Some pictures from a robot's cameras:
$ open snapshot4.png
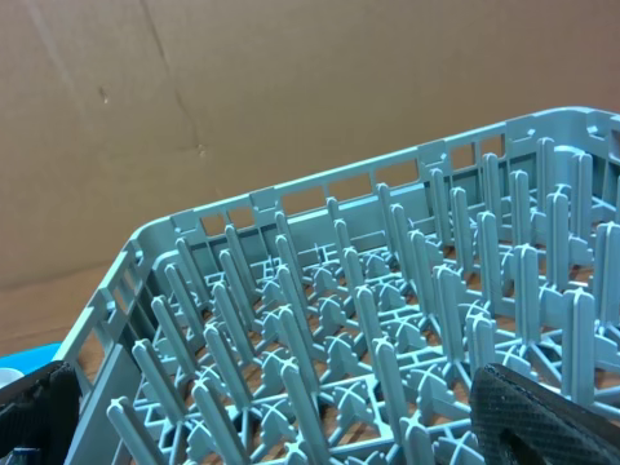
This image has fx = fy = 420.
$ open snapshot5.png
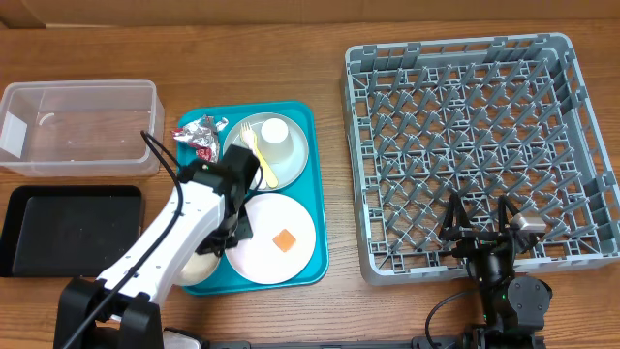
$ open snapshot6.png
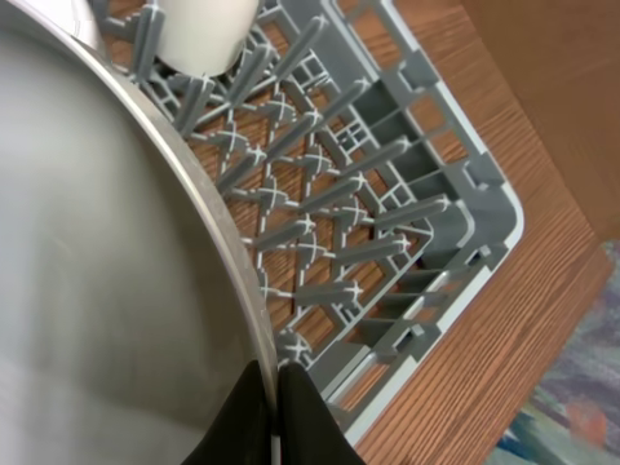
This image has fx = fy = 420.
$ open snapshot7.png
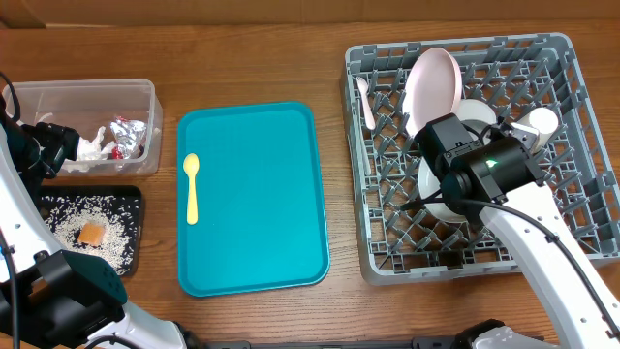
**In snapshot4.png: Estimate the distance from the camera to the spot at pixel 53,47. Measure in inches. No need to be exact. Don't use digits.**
twenty inches

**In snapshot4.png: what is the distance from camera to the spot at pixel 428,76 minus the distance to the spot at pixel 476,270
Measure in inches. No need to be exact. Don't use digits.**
six inches

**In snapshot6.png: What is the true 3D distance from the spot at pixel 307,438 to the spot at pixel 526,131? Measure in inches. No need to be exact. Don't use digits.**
twenty-three inches

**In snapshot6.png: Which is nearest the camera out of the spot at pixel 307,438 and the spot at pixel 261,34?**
the spot at pixel 307,438

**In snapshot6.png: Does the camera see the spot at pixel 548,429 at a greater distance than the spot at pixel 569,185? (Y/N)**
Y

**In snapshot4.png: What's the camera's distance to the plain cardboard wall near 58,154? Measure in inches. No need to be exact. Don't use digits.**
twenty-three inches

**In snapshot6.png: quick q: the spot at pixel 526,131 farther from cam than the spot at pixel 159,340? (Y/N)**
Y

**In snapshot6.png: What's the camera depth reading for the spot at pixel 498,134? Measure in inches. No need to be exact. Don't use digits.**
twenty inches

